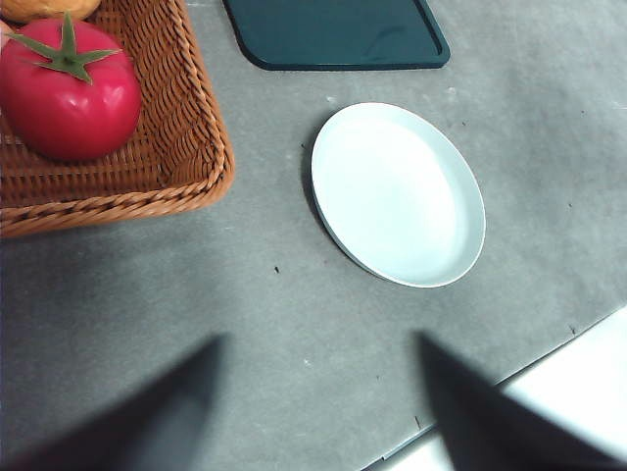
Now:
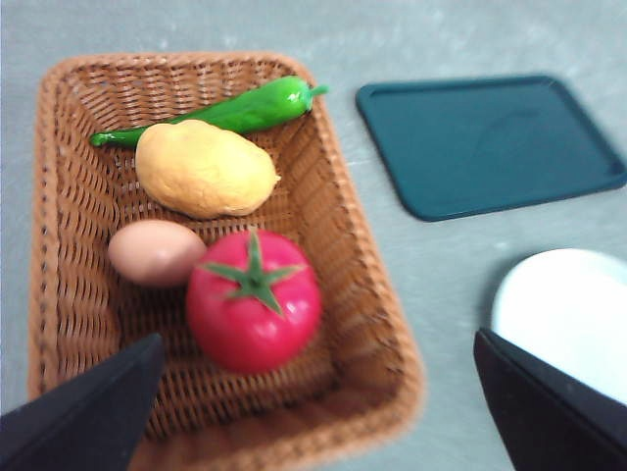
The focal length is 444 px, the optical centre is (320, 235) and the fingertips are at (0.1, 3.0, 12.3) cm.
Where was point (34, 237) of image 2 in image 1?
out of view
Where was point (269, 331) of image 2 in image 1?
[81, 102]
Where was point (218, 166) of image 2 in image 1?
out of view
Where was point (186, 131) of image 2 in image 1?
out of view
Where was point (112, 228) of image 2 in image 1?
out of view
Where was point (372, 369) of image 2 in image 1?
[191, 164]
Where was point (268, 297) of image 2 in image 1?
[80, 73]
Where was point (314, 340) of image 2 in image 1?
[143, 151]
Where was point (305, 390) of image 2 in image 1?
[130, 189]
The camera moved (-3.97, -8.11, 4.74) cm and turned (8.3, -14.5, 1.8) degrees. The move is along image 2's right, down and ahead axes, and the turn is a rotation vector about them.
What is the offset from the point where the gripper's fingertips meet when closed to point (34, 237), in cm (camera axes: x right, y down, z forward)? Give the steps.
Match in image 1: out of view, so can't triangulate
Depth ~ 25.0 cm
Right of the camera = (x - centre x) * depth / focal length = (34 - 320) * 25.0 / 444 = -16.1 cm
Down from the camera = (y - centre y) * depth / focal length = (237 - 235) * 25.0 / 444 = 0.1 cm
Offset = (right, down, depth) - fingertips = (-16.1, 0.1, 25.0) - (0.1, 3.0, 12.3) = (-16.2, -2.9, 12.7) cm
Between the fingers? no
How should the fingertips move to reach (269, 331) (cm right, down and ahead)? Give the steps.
Match in image 1: (81, 102)
Lens distortion: small
Without the rotation = (81, 102) rotated by (-8.3, 14.5, -1.8) degrees = (213, 184)
Shift in y = 184 - 331 = -147 px
Pixels from centre = 184 - 235 = -51 px
Depth = (focal length * move down - pixels from centre * move ahead) / shift = (444 * (-8.11) - (-51) * 4.74) / (-147) = (-3600.84 - (-241.74)) / (-147) = -3359.1 / (-147) = 22.9 cm
Right of the camera = (x - centre x) * depth / focal length = (269 - 320) * 22.9 / 444 = -2.6 cm
Down from the camera = (y - centre y) * depth / focal length = (331 - 235) * 22.9 / 444 = 5.0 cm
Offset = (right, down, depth) - fingertips = (-2.6, 5.0, 22.9) - (0.1, 3.0, 12.3) = (-2.7, 2.0, 10.6) cm
Between the fingers? no
